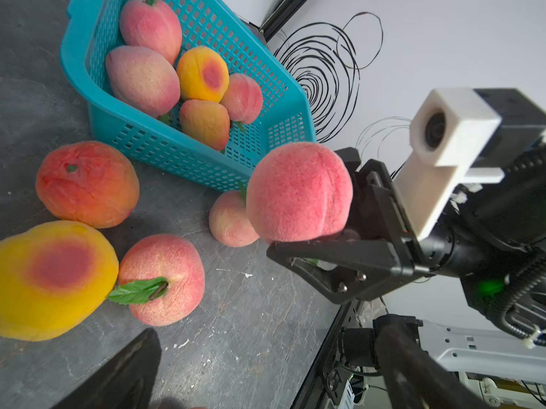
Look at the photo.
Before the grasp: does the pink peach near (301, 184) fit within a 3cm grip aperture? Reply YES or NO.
NO
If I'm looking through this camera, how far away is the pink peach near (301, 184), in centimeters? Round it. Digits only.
13
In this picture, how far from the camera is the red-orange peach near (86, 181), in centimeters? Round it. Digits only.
18
